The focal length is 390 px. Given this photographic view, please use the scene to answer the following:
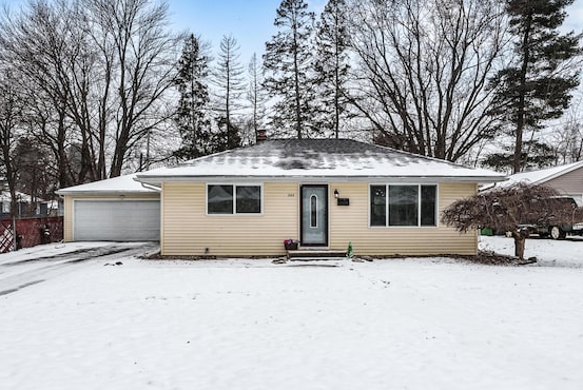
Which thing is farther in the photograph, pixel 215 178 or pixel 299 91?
pixel 299 91

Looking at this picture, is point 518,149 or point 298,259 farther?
point 518,149

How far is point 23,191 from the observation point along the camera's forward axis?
3762 centimetres

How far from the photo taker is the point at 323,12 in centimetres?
2333

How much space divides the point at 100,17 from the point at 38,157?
9300 millimetres

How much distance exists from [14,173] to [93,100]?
6740 mm

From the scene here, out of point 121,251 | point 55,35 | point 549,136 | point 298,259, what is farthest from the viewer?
point 549,136

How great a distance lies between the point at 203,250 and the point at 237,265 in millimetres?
1808

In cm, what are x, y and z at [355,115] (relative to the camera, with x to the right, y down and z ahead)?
(391, -485, 2397)

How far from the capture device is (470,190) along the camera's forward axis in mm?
12406

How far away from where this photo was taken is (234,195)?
470 inches

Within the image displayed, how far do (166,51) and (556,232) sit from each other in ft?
77.5

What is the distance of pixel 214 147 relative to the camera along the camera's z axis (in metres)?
25.8

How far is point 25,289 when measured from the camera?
7.80 metres

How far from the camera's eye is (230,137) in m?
25.8

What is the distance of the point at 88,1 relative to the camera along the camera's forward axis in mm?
22406

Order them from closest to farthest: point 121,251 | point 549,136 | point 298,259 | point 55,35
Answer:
1. point 298,259
2. point 121,251
3. point 55,35
4. point 549,136

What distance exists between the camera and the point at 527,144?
2335cm

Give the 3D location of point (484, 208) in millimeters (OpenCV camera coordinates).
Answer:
(5196, 361, 10680)

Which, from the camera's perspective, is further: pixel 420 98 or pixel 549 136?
pixel 549 136

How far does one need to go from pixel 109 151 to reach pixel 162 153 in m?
3.82

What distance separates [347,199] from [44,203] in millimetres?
35738

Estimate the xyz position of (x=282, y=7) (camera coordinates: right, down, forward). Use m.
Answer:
(-0.61, -11.51, 24.10)
